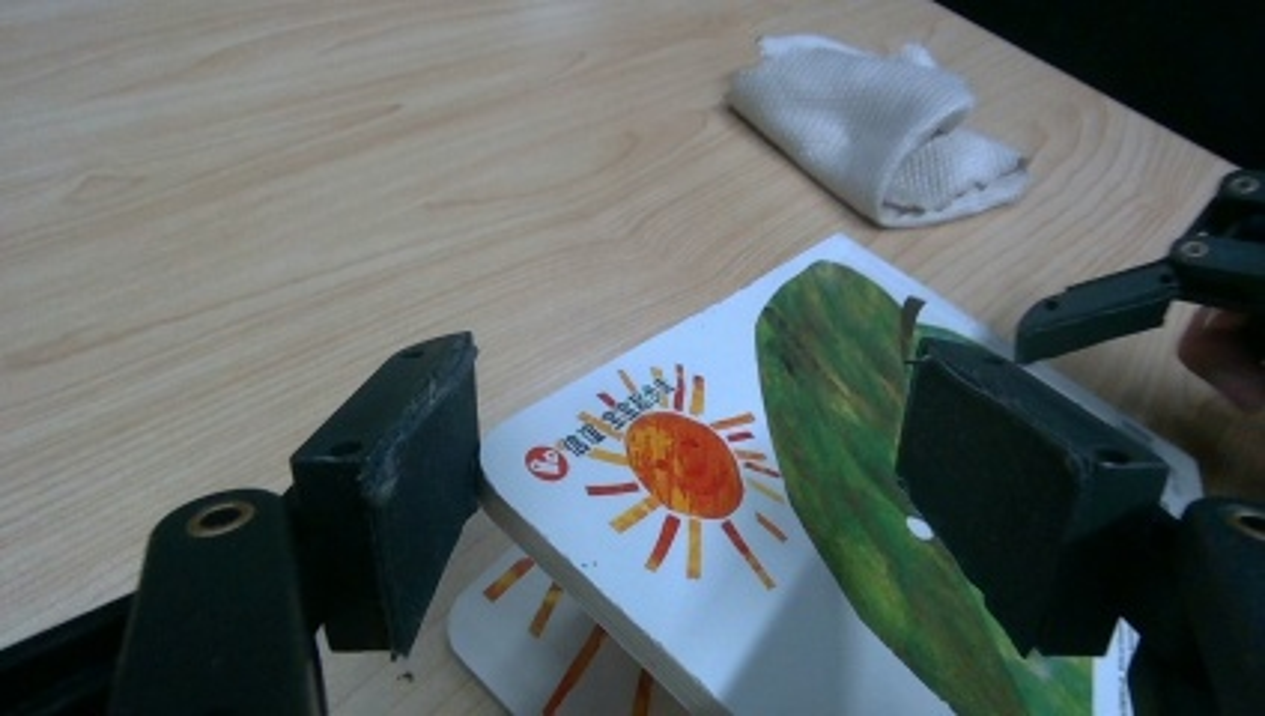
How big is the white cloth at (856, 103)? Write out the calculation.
True span ≈ 12.4 cm
Opposite edges: (771, 38), (991, 207)
Span in pixels = √((991 - 771)² + (207 - 38)²) = 277 px
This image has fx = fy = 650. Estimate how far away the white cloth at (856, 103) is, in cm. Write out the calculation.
Distance from the camera = focal length × true span / span in pixels = 650 × 12.4 / 277 = 29.1 cm
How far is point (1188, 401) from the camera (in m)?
0.233
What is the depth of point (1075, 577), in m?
0.067
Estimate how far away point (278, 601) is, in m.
0.054
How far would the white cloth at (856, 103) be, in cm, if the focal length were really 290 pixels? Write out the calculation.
Distance from the camera = focal length × true span / span in pixels = 290 × 12.4 / 277 = 13.0 cm
